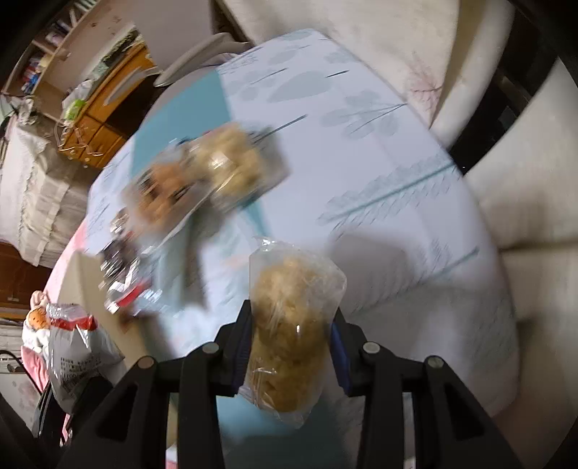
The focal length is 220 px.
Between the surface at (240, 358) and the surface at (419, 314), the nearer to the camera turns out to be the surface at (240, 358).
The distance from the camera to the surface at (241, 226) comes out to 0.228 meters.
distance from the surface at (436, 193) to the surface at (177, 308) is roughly 0.286 meters
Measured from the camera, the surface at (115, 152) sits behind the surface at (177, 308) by 0.763 meters.
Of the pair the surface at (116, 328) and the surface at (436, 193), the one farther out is the surface at (116, 328).
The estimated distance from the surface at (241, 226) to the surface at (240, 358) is 0.165 meters.
